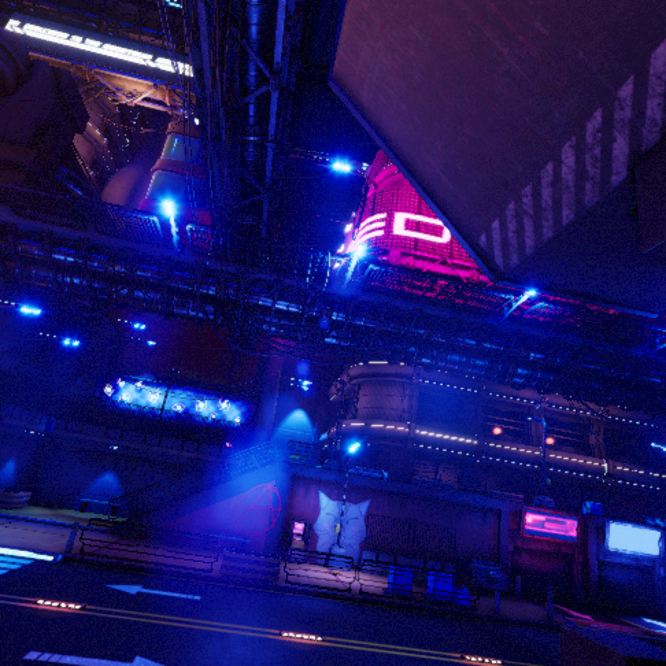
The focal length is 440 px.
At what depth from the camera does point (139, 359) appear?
36720 millimetres

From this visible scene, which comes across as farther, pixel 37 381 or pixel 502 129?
pixel 37 381

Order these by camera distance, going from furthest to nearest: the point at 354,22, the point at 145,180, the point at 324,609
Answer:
1. the point at 145,180
2. the point at 324,609
3. the point at 354,22

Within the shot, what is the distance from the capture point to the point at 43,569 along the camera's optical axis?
1349cm

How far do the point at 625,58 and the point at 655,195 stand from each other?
141cm

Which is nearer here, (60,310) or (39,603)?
(39,603)

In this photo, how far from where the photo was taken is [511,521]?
25.1 m

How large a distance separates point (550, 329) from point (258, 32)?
17.5 meters

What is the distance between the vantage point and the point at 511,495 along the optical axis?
83.8ft

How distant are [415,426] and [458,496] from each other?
6.75 metres

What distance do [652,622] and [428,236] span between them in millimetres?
27241

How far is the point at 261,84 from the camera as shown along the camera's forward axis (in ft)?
42.0

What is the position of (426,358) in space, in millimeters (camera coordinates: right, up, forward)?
(4660, -1293, 22195)

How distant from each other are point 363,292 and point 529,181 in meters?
13.9

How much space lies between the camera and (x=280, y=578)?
17190 mm

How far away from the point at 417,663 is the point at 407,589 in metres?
7.13

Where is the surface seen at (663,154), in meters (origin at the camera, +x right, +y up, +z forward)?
(3.36, 1.82, 4.66)

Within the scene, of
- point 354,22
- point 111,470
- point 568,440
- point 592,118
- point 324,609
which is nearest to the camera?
point 592,118

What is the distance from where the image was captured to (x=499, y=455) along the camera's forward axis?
31622 mm

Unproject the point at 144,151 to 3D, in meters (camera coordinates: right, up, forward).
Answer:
(-23.94, 22.93, 55.03)

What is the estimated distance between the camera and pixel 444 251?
35089 millimetres

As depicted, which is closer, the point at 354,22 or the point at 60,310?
the point at 354,22

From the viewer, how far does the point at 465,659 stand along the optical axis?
1194 centimetres
